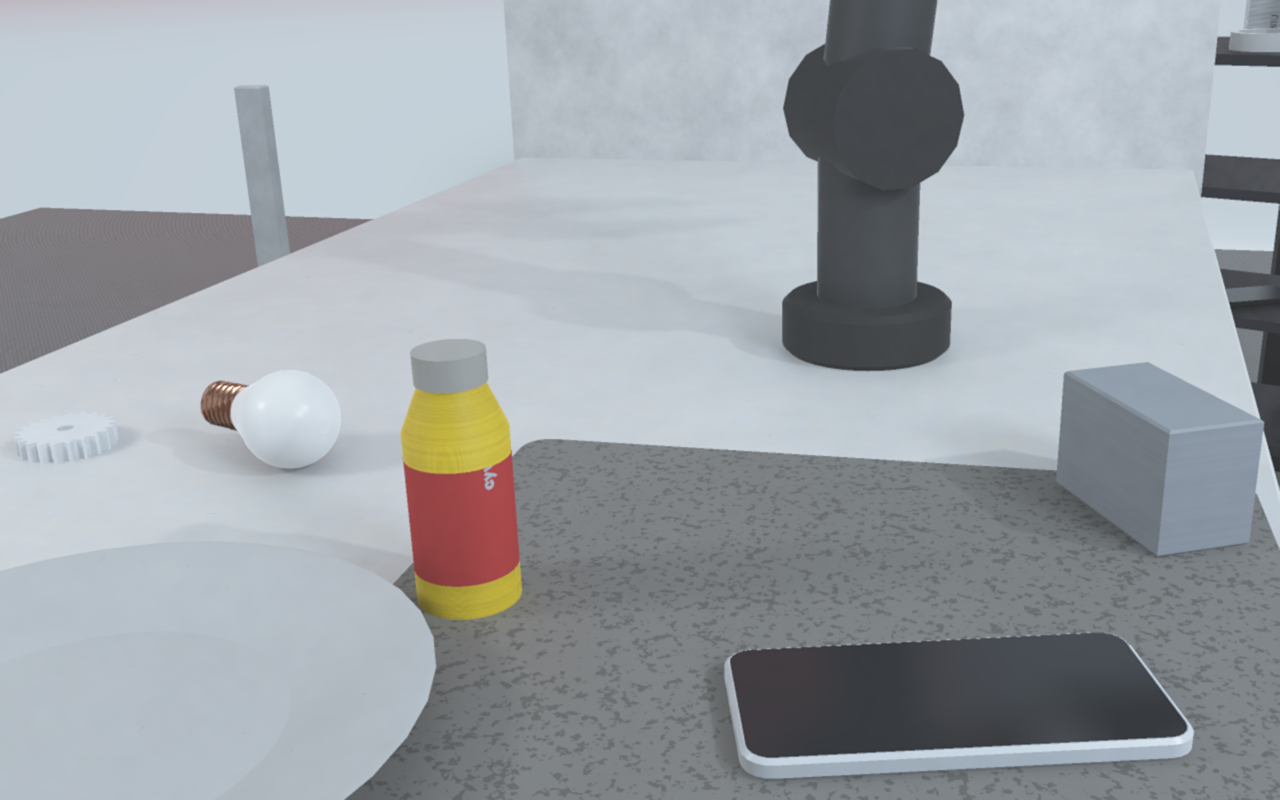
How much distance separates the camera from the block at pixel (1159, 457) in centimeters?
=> 56.4 centimetres.
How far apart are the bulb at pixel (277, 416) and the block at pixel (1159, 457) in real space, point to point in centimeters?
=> 42.2 centimetres.
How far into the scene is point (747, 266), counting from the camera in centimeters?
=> 109.6 centimetres.
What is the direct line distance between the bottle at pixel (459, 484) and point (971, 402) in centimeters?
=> 36.0 centimetres.
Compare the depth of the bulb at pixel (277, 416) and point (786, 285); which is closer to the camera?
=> The bulb at pixel (277, 416).
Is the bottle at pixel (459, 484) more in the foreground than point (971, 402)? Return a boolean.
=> True
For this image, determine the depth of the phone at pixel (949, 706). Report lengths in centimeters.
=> 45.8 centimetres.
